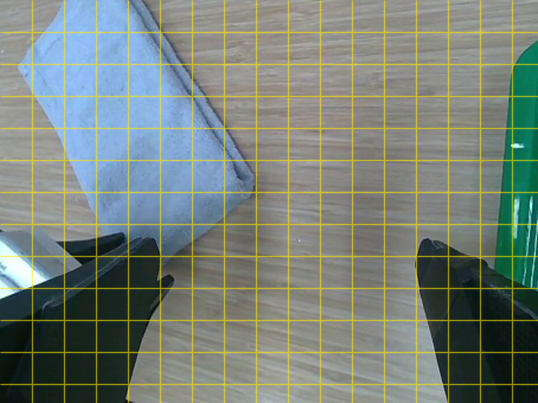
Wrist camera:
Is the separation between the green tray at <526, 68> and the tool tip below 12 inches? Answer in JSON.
{"result": true}

